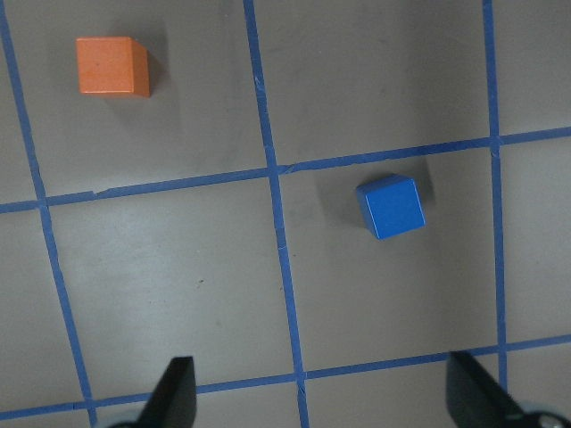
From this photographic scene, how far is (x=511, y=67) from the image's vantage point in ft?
1.402

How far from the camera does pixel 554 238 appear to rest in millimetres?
461

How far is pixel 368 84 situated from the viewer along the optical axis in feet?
1.397

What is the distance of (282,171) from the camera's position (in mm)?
438

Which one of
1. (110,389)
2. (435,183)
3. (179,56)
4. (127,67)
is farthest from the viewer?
(110,389)

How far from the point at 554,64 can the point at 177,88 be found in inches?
15.46

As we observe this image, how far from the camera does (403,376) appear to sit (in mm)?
484

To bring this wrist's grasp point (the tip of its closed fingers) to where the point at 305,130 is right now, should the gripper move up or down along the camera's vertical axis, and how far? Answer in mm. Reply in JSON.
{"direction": "up", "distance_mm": 144}

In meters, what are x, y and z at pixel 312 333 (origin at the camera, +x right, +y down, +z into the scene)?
(0.025, 0.140, 0.471)

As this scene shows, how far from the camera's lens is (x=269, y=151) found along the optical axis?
1.424 feet

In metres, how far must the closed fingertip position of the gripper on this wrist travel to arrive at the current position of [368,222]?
0.280

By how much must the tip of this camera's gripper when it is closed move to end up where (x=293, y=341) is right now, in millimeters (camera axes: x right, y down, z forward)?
(-8, 90, 312)

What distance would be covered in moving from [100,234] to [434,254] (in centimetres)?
36.5

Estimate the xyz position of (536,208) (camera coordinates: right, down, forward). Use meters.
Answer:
(0.271, -0.003, 0.454)

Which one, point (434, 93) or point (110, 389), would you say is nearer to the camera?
point (434, 93)

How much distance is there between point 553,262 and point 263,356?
0.347 metres

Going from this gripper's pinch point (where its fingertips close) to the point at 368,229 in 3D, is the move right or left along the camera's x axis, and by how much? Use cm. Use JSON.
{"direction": "right", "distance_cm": 7.3}

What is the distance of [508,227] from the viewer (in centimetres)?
45.7

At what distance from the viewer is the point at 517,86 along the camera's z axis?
0.431 metres

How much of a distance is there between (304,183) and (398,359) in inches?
9.23

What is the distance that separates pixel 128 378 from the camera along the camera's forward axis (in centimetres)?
47.3

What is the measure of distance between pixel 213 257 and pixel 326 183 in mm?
147

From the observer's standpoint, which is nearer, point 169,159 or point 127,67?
point 127,67

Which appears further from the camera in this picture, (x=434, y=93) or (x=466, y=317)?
(x=466, y=317)

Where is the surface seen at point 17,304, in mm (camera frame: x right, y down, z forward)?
(-303, 103, 454)

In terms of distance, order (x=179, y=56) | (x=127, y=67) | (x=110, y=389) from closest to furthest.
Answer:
(x=127, y=67) → (x=179, y=56) → (x=110, y=389)

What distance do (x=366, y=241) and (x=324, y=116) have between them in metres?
0.143
